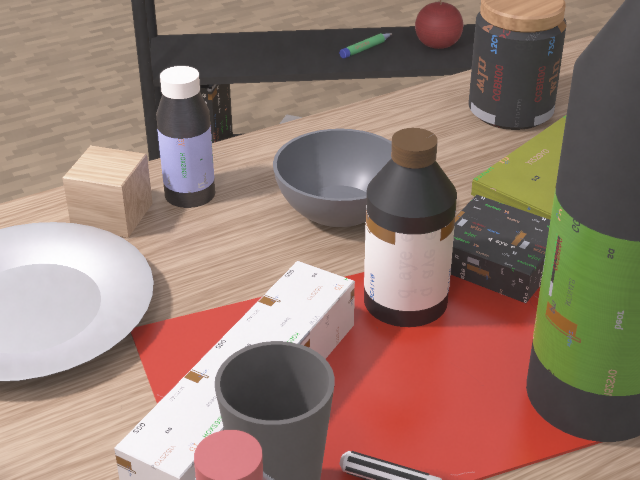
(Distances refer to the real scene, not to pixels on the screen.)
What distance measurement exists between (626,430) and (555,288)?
10.8 cm

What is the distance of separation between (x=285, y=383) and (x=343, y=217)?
235mm

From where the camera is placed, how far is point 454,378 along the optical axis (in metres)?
0.725

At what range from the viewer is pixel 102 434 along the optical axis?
68.8cm

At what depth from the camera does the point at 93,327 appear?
0.757m

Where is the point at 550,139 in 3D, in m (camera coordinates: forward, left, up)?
(0.943, -0.200, 0.087)

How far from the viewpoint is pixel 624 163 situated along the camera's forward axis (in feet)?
1.848

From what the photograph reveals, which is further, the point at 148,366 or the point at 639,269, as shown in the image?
the point at 148,366

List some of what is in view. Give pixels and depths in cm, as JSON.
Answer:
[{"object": "block", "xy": [108, 190], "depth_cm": 83.4}]

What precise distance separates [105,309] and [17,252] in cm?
10.1

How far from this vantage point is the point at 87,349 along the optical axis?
0.730 metres

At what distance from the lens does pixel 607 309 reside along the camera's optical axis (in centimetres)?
61.8

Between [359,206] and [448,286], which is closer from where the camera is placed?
[448,286]

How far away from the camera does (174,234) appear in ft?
2.828

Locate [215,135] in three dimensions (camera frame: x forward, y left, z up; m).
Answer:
(1.946, 0.187, 0.187)

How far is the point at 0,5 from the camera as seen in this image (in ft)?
10.229

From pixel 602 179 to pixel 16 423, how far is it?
1.294 feet
